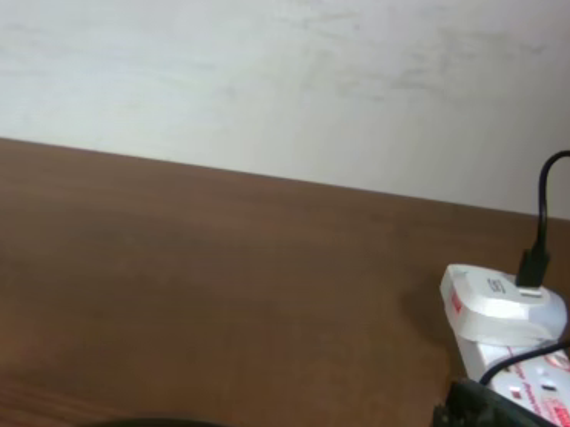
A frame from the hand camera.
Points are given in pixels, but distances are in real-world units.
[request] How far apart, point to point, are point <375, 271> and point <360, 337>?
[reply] Roughly 3.9 in in a straight line.
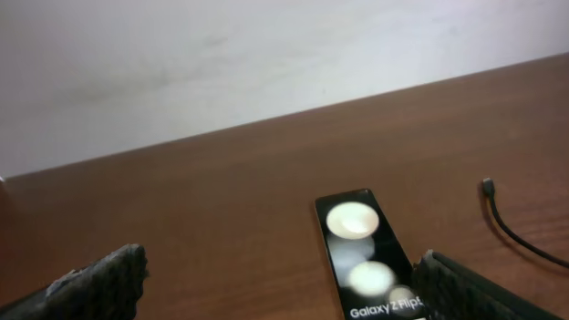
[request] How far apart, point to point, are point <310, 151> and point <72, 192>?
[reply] Roughly 16.7 in in a straight line.
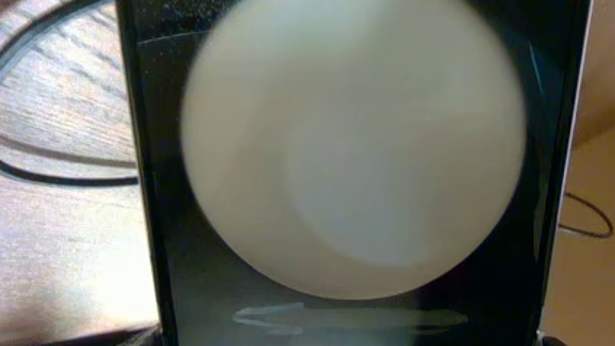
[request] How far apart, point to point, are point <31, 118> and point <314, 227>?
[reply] Roughly 5.8 in in a straight line.
